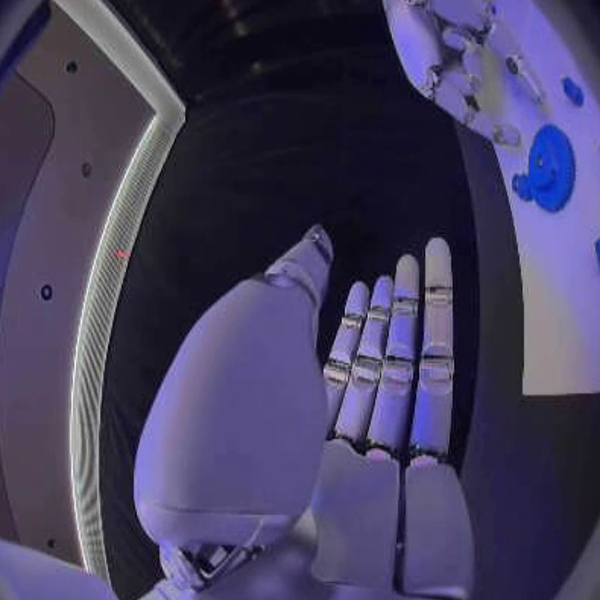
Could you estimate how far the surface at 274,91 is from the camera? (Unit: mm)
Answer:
roughly 988 millimeters
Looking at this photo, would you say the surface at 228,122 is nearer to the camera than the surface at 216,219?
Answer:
no
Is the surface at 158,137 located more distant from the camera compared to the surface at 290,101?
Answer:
yes
